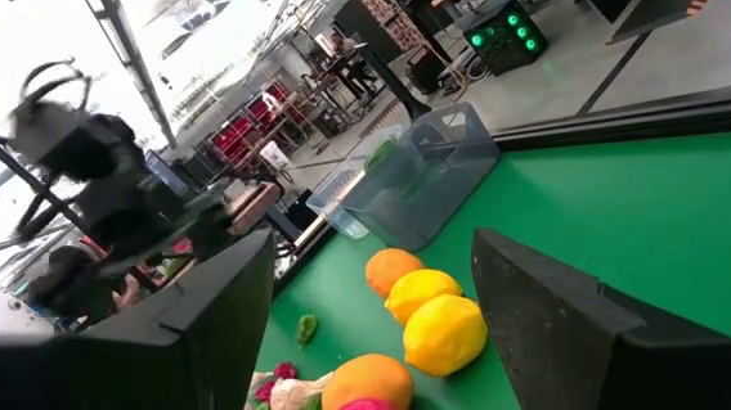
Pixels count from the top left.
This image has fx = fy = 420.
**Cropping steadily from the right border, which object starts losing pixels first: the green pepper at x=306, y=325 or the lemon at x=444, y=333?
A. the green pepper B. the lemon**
B

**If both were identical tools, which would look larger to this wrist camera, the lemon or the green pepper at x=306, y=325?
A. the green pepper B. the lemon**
B

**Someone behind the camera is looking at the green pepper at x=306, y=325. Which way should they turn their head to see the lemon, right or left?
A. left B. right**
B

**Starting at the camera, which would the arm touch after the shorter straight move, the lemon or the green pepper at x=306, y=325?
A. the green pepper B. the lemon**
B

